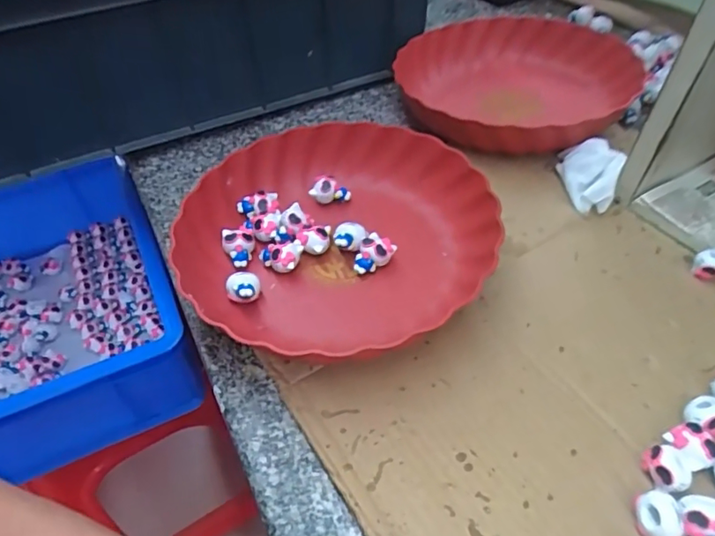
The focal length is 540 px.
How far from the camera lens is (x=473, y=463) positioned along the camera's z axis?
32.9cm

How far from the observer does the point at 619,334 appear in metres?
0.389

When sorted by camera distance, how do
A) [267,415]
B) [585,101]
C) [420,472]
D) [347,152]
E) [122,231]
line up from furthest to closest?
[122,231]
[585,101]
[347,152]
[267,415]
[420,472]

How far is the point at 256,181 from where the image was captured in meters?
0.483

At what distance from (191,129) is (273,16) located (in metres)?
0.142

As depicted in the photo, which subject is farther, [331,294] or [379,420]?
[331,294]

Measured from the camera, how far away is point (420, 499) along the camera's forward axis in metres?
0.315

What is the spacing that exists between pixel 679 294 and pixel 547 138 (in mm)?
171

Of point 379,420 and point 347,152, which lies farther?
point 347,152

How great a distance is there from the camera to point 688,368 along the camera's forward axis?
368 mm

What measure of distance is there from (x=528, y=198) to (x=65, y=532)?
16.38 inches

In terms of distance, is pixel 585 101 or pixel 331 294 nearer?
pixel 331 294

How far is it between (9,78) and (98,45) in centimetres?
8.0

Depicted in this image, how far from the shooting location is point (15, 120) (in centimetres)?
49.2

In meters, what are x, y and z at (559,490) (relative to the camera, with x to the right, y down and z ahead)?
(0.119, 0.131, 0.317)

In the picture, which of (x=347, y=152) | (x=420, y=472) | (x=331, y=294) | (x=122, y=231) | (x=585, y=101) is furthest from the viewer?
(x=122, y=231)

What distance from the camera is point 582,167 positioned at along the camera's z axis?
0.468 meters

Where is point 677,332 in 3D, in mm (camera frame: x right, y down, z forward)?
(230, 47, 388)

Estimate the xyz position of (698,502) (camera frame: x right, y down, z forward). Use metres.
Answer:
(0.187, 0.129, 0.295)

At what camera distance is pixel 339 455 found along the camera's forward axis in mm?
335

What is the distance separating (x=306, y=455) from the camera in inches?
13.65

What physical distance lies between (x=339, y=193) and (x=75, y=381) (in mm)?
312

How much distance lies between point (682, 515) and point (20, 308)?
0.786 metres
